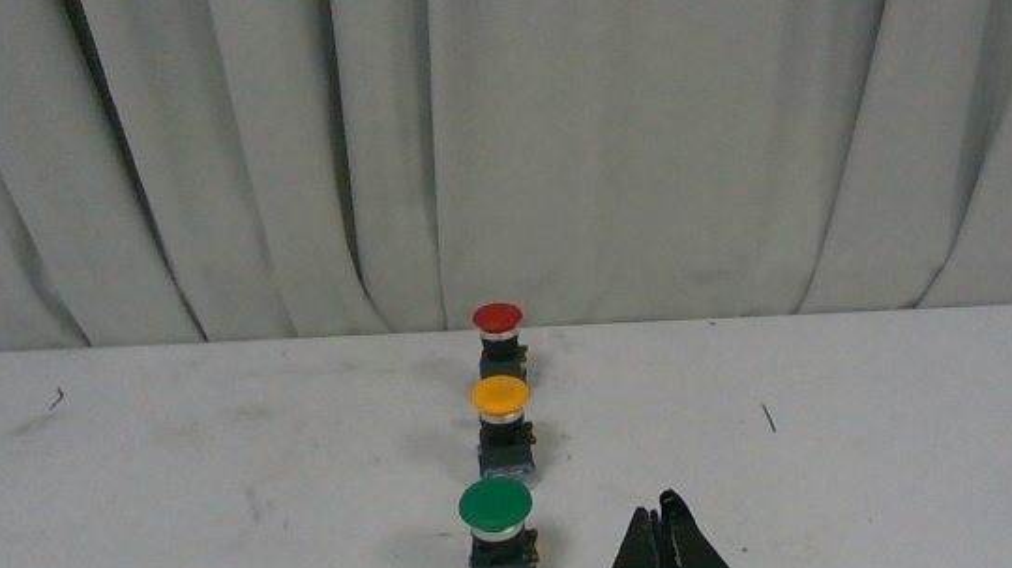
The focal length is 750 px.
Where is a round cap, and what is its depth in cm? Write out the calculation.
Position in the image: (495, 505)
Edge pixels: (460, 504), (531, 504)
Size in pixels = 531 - 460 = 71 px
Actual size ≈ 3.7 cm
Distance = focal length · actual size / size in pixels = 750 · 3.7 / 71 = 39.1 cm
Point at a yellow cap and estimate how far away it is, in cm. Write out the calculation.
Position in the image: (499, 396)
Edge pixels: (473, 395), (527, 395)
Size in pixels = 527 - 473 = 54 px
Actual size ≈ 3.5 cm
Distance = focal length · actual size / size in pixels = 750 · 3.5 / 54 = 48.6 cm
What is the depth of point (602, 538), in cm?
46.8
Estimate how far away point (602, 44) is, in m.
0.552
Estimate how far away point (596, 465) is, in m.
0.532
